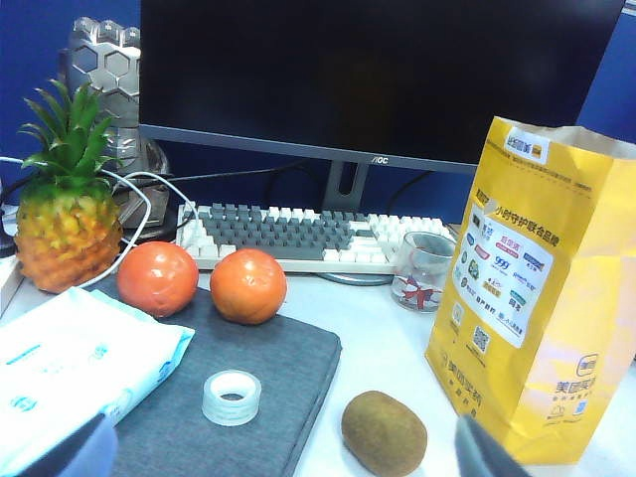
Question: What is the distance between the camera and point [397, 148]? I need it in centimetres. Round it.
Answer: ~63cm

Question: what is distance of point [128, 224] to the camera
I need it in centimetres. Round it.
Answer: ~59cm

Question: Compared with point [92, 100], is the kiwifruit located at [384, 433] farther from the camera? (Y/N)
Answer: N

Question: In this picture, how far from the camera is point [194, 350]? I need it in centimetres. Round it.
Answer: ~43cm

